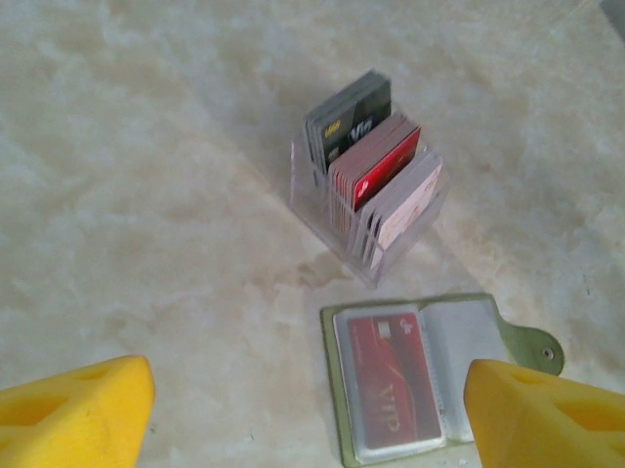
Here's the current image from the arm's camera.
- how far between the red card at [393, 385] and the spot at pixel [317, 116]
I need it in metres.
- about 0.190 metres
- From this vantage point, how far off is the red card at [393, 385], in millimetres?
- about 264 millimetres
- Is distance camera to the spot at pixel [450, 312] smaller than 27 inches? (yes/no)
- yes
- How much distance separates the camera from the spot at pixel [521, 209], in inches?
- about 15.2 inches
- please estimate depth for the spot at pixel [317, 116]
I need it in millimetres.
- about 255 millimetres
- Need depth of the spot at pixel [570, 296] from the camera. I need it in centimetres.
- about 35.8 centimetres
